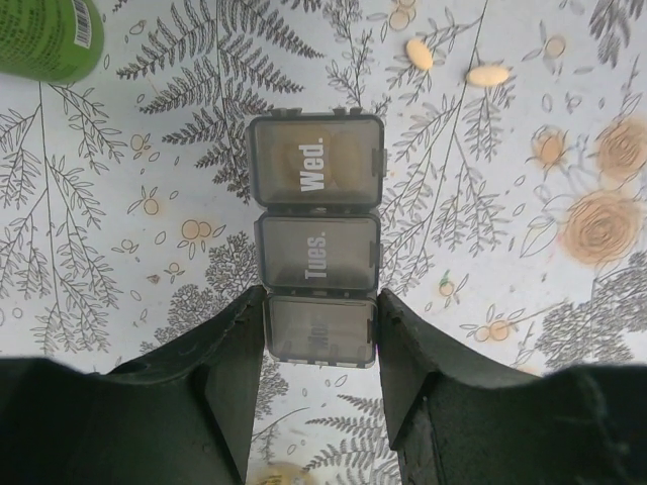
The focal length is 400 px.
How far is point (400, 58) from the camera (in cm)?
19.2
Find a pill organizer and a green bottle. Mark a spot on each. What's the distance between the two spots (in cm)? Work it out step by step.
Pill organizer: pixel (310, 161), depth ≈ 11.2 cm
Green bottle: pixel (51, 37), depth ≈ 15.9 cm
Gap in the image plane ≈ 12.4 cm
Depth gap = 15.9 − 11.2 = 4.7 cm
Straight-line distance = √(gap in the image plane² + depth gap²) = √(12.4² + 4.7²) = 13.3 cm
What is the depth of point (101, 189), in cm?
21.1
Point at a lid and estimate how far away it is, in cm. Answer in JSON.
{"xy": [313, 330], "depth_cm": 13.5}
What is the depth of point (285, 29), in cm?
19.0
